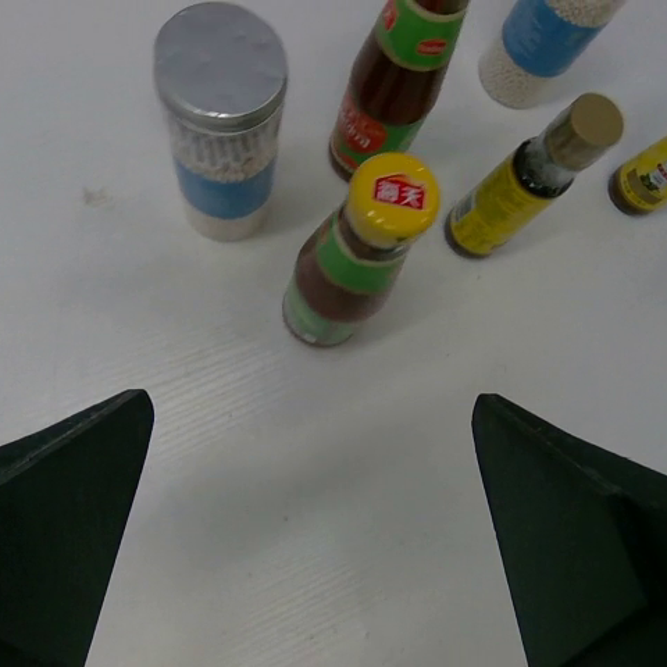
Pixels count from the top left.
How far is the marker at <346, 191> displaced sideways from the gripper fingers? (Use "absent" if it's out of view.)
absent

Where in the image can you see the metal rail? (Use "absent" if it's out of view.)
absent

From the fingertips, how far forward (along the gripper axis) is the silver-lidded jar? (Use "absent" if it's out of view.)
15.1 cm

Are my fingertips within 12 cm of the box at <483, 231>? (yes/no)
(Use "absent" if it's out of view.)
absent

